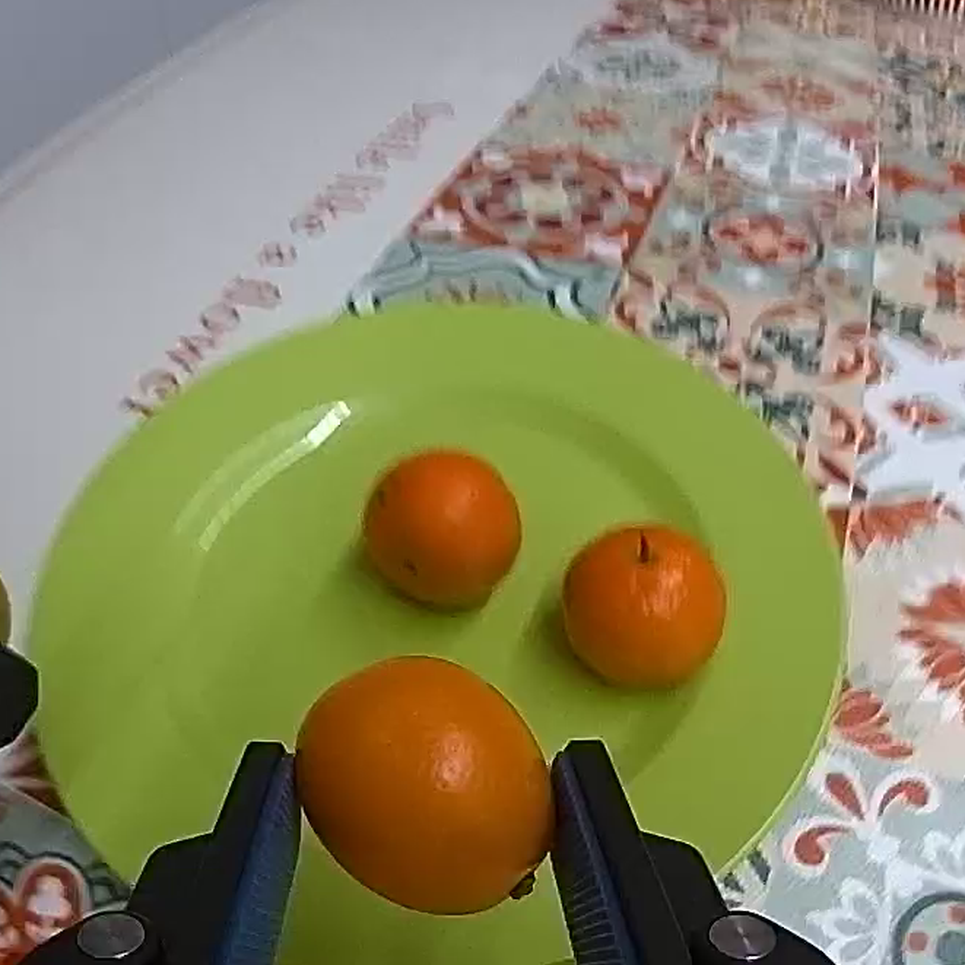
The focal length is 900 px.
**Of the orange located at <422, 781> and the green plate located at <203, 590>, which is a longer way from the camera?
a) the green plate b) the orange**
a

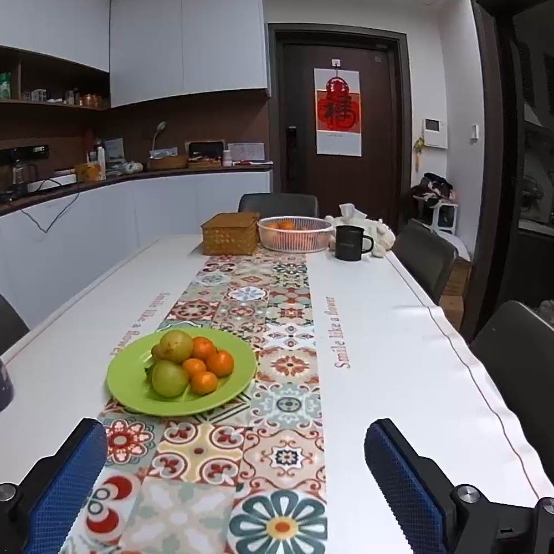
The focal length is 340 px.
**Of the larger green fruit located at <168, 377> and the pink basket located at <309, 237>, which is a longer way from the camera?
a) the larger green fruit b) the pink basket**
b

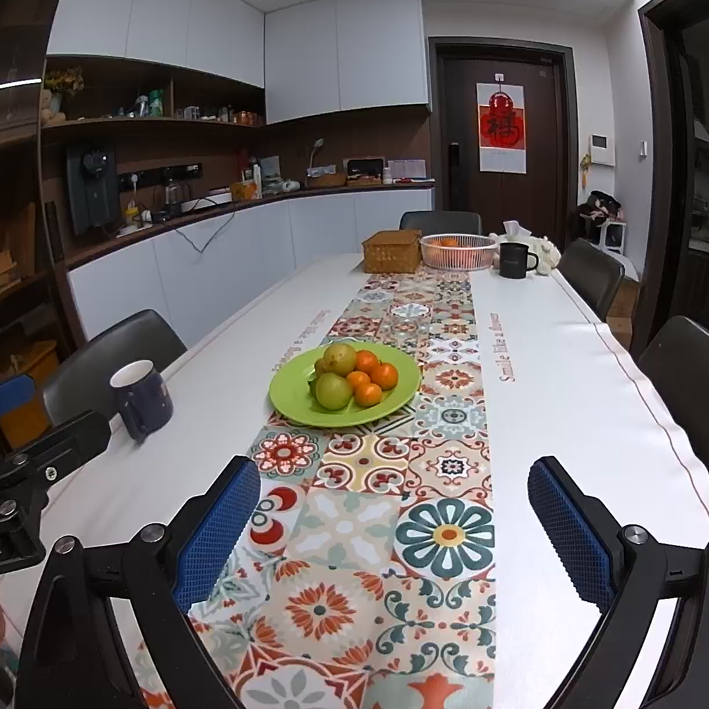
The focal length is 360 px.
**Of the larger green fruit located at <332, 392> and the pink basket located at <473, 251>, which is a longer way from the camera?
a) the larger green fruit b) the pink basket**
b

